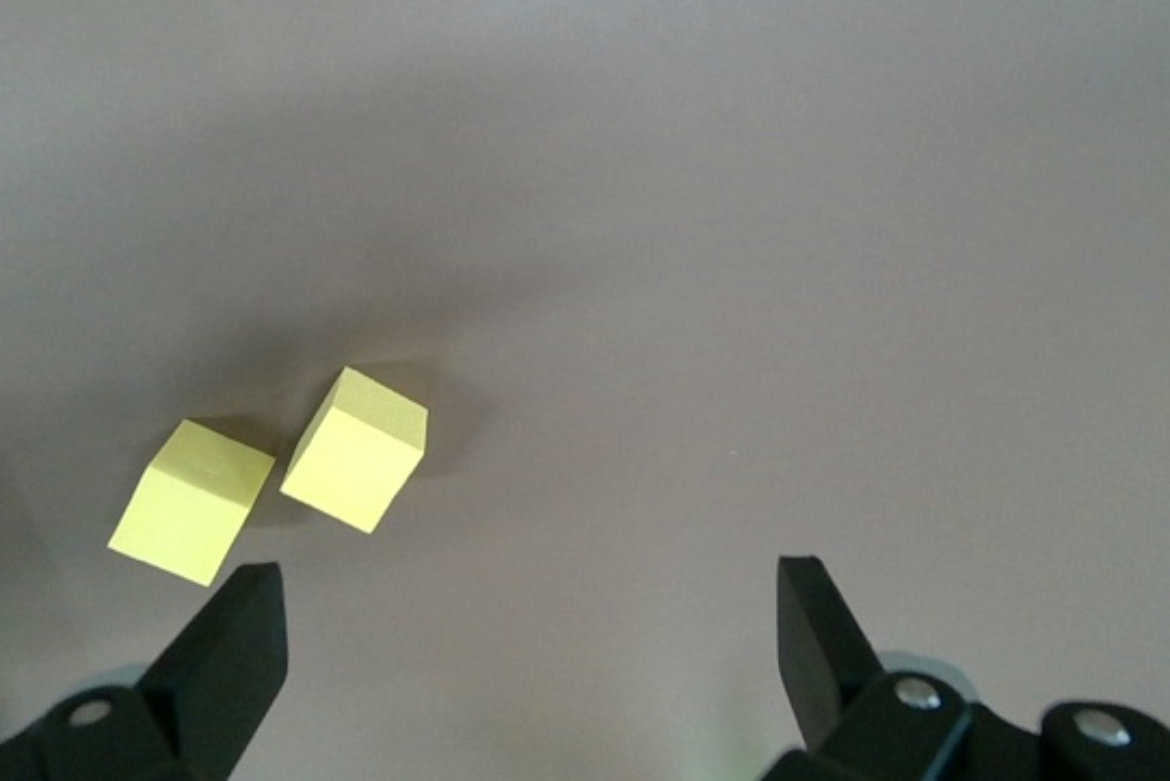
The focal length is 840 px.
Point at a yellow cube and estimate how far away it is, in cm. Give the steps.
Position in the image: (357, 455)
Opposite edges: (326, 511), (392, 392)
Size in pixels = sqrt((392 - 326)^2 + (511 - 392)^2) = 136 px
Actual size ≈ 8.0 cm
Depth = focal length * actual size / size in pixels = 840 * 8.0 / 136 = 49.4 cm
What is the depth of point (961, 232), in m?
0.547
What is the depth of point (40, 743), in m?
0.100
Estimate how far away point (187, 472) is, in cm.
48.4
